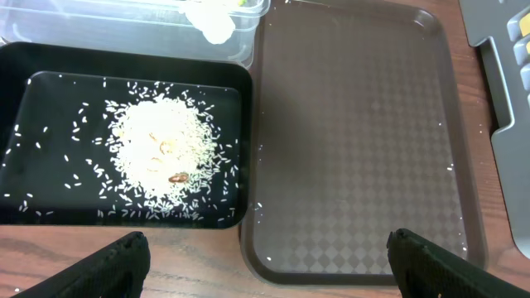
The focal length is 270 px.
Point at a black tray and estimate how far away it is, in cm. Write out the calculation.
Pixel: (78, 75)
Endpoints: (122, 224), (126, 54)
Apparent span = √((126 - 122)² + (224 - 54)²) = 170 px
Physical span ≈ 18.9 cm
Depth = focal length × physical span / apparent span = 270 × 18.9 / 170 = 30.0 cm
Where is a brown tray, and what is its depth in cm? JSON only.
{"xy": [363, 174], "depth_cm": 34.2}
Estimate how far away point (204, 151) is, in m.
0.318
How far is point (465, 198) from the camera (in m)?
0.348
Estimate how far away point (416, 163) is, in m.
0.357
